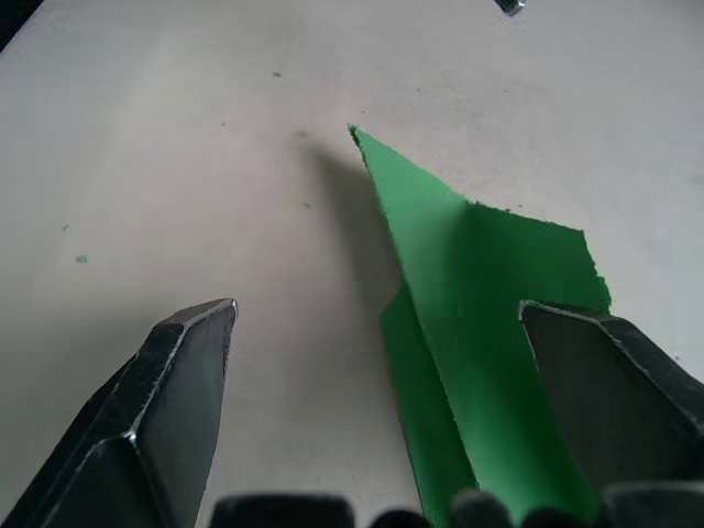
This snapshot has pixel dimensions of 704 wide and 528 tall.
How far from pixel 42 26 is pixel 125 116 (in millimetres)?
62

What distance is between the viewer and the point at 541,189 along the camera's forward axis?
0.191m

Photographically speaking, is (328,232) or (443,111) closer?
(328,232)

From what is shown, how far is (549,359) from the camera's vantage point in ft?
0.298

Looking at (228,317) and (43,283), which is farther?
(43,283)

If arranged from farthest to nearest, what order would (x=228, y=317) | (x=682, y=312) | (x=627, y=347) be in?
(x=682, y=312) → (x=228, y=317) → (x=627, y=347)

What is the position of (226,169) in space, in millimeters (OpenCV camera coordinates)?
(-47, -34, 161)

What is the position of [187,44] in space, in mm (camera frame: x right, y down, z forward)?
(-74, -97, 191)

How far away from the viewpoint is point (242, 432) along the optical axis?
0.113m

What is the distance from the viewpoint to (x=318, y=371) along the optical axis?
12.6cm

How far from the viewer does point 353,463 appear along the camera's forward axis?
115 mm

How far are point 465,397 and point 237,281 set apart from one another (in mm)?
77

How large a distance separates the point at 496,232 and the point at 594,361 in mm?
82

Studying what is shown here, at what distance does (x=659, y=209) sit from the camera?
194 mm

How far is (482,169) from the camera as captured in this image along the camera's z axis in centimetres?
18.9

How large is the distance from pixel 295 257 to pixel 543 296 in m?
0.078

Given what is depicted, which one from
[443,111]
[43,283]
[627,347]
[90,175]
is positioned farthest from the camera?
[443,111]

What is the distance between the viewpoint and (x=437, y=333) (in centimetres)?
12.5

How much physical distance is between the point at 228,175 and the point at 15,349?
84mm

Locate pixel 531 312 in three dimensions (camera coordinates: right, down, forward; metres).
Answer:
(0.041, 0.012, 0.099)

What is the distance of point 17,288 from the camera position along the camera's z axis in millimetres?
123

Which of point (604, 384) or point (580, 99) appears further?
point (580, 99)

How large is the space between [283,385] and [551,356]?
0.232 feet
